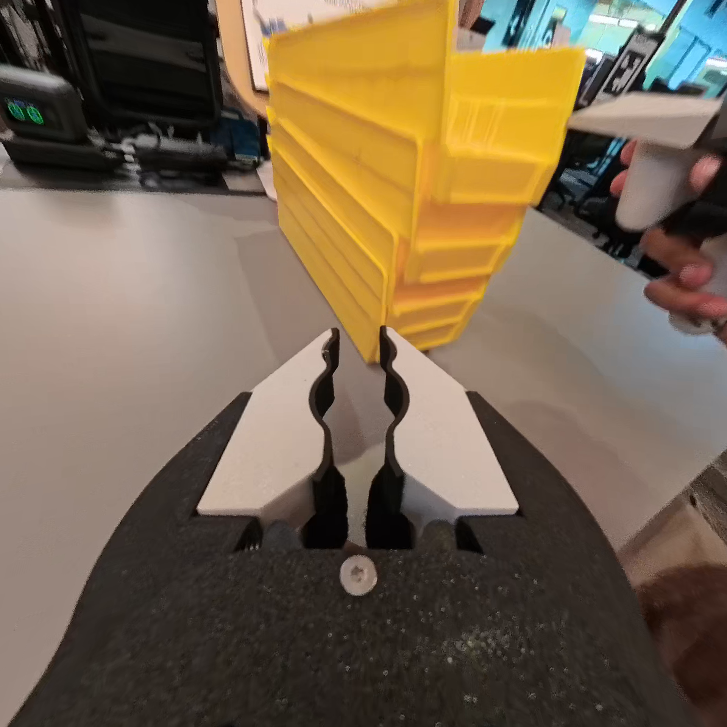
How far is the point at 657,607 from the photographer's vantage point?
26.2cm

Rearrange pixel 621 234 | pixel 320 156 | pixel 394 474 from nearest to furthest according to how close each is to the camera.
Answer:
pixel 394 474 → pixel 320 156 → pixel 621 234

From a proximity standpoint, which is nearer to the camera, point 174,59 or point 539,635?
point 539,635

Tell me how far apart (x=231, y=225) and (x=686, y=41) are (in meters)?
7.25

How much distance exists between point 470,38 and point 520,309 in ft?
9.49

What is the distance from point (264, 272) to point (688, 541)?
535mm

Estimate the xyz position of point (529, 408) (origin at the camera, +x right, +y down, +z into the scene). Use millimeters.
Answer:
(160, 43, 294)

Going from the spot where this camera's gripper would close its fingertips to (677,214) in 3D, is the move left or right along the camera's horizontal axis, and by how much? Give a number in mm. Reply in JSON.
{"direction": "right", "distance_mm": 176}

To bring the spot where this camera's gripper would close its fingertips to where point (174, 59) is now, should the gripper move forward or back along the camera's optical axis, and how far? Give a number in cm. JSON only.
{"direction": "forward", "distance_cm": 111.3}

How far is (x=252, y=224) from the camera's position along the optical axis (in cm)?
41.7

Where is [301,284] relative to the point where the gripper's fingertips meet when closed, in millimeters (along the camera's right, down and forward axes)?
(-72, -76, 198)

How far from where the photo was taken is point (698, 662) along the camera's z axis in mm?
232

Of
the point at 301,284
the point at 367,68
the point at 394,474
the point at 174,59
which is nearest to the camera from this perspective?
the point at 394,474

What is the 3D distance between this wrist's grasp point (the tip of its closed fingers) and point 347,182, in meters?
0.14

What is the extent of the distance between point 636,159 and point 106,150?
23.94 inches

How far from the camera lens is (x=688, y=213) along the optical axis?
16.5 centimetres

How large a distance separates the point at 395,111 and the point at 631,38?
6.681ft

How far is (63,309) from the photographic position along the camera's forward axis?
0.26m

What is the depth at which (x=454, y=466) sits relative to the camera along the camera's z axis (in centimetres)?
7.2

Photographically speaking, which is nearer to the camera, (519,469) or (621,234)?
(519,469)

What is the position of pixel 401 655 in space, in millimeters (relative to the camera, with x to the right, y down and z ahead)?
(5, 40, 42)

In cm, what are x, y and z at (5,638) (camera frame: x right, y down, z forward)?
(-15.8, 12.2, 13.5)

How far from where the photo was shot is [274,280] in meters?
0.35

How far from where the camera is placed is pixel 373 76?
16.6 centimetres

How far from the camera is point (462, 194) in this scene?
17.2cm

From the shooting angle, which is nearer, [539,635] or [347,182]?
[539,635]

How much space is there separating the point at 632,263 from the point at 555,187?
1910 millimetres
